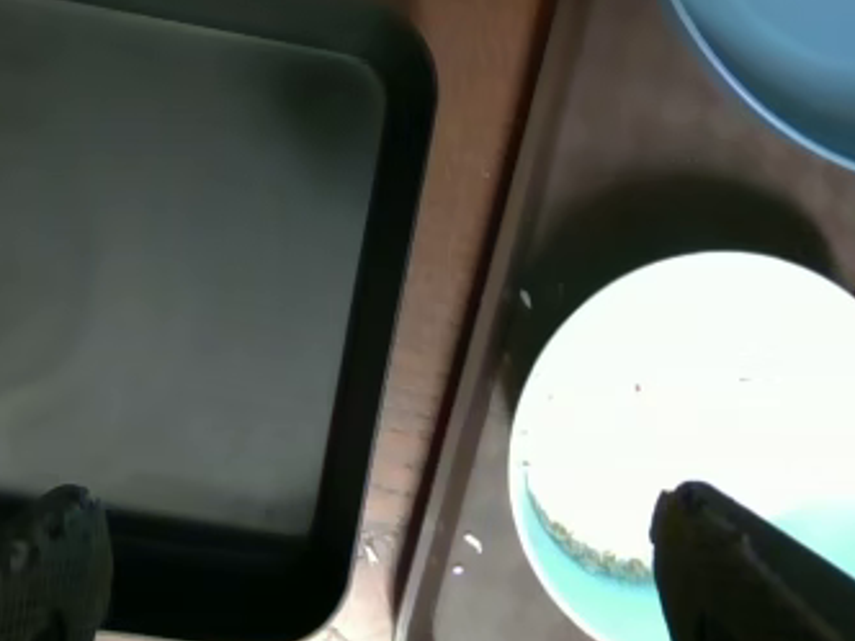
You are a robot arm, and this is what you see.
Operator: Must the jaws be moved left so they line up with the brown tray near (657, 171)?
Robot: No
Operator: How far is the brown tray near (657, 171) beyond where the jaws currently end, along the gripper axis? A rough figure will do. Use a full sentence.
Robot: Along the tool axis, the brown tray near (657, 171) sits beyond the tool tip by 19 cm.
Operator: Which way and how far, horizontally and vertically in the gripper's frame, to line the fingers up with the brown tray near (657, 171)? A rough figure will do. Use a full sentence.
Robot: To center the brown tray near (657, 171) on the tool axis, the gripper moves 10 cm right and 3 cm down.
